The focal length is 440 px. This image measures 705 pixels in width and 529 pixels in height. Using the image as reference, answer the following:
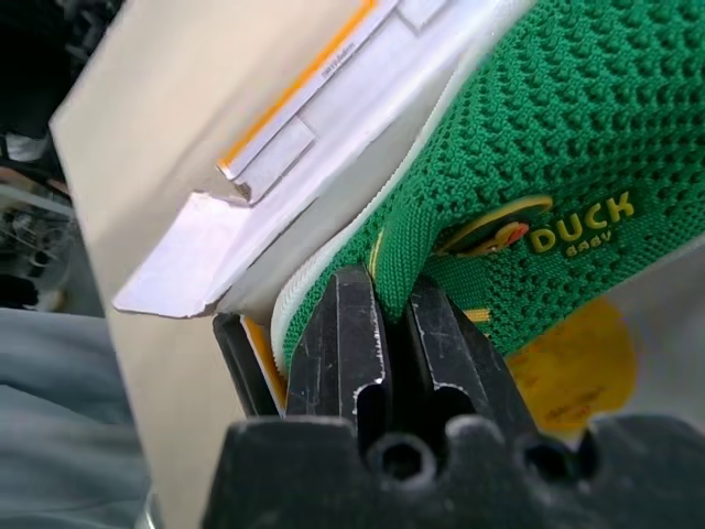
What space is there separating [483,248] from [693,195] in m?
0.047

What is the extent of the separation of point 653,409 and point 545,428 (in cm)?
3.0

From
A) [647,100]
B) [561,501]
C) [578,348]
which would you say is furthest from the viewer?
[578,348]

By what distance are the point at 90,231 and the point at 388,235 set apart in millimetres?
378

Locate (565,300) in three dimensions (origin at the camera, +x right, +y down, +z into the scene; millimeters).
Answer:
(55, 9, 109)

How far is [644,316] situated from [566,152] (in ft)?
0.243

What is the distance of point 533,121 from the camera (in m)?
0.079

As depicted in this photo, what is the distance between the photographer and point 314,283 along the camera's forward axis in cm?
11.4

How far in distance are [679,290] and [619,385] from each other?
0.104 feet

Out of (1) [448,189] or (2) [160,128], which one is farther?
(2) [160,128]

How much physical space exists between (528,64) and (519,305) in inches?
2.17

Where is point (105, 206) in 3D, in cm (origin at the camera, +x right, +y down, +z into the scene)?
(-21.2, -5.0, 37.9)

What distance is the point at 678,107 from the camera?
7.9cm

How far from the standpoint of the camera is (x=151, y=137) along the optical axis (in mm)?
369

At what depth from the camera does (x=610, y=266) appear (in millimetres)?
105

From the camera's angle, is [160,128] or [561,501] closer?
[561,501]

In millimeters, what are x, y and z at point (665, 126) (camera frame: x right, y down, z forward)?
(60, -26, 81)

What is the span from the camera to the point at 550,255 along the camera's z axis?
0.102m

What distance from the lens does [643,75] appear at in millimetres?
77

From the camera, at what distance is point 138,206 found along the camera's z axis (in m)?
0.346

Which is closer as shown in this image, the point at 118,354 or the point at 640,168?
the point at 640,168

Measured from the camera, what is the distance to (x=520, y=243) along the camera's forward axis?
97 millimetres

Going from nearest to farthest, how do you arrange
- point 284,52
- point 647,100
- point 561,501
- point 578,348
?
point 561,501 → point 647,100 → point 578,348 → point 284,52
